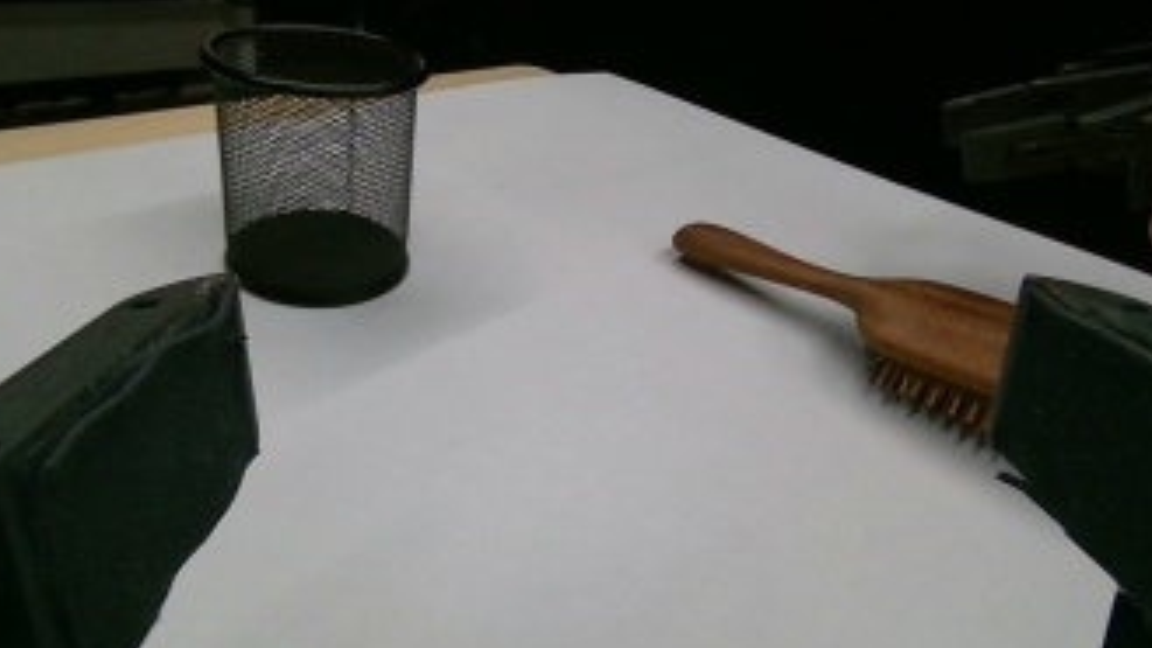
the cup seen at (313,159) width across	2.9 inches
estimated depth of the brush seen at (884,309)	13.6 inches
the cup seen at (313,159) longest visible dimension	5.0 inches
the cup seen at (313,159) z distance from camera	11.6 inches
